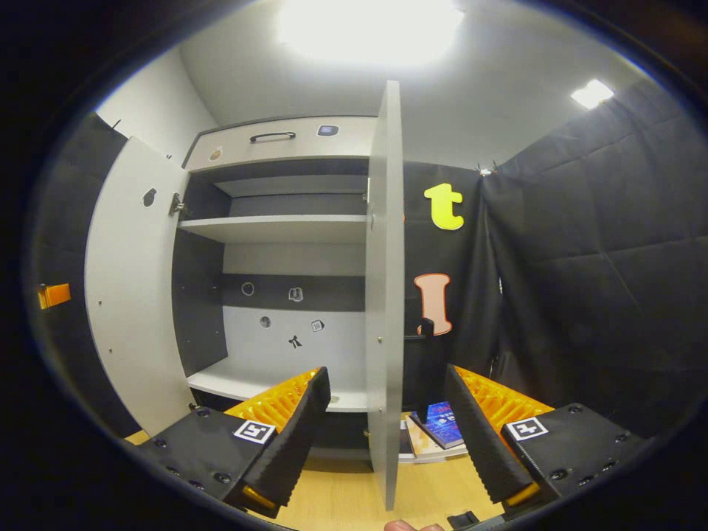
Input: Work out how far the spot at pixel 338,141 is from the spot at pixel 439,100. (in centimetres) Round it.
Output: It's about 98 centimetres.
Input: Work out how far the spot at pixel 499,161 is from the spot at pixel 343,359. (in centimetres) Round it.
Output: It's about 143 centimetres.
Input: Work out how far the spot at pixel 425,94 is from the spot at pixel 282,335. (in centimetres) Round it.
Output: It's about 141 centimetres.
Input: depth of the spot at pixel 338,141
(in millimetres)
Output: It's roughly 472 millimetres from the lens.
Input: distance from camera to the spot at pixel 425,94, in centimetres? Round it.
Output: Around 92 centimetres.
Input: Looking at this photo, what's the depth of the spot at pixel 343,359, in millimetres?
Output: About 648 millimetres.
